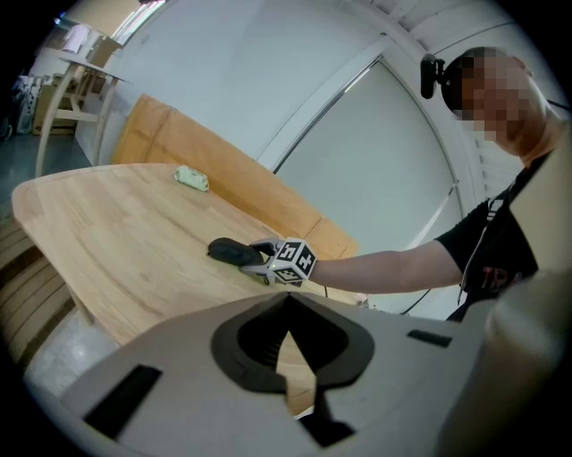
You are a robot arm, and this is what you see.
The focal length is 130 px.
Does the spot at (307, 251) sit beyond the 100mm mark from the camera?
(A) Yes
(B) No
A
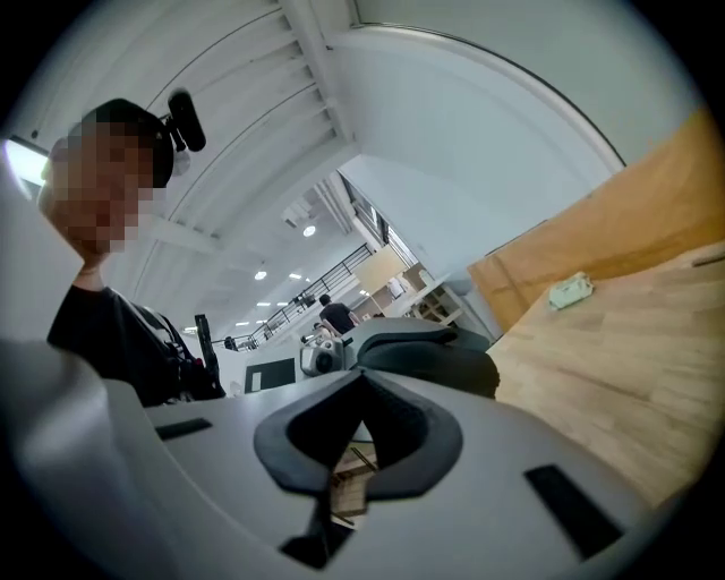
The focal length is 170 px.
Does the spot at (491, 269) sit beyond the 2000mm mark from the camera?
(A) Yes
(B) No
B
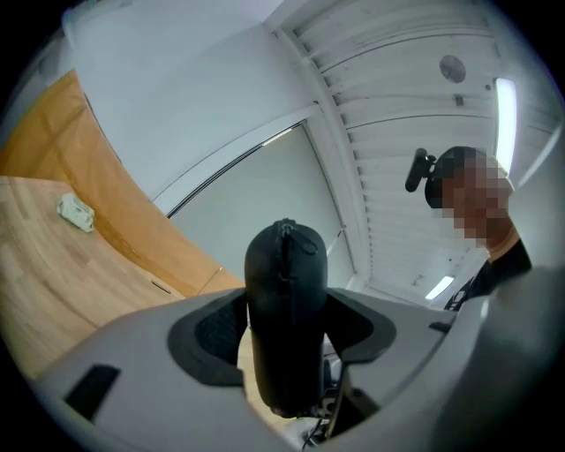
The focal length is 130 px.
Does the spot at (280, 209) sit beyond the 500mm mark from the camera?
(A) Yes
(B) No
A
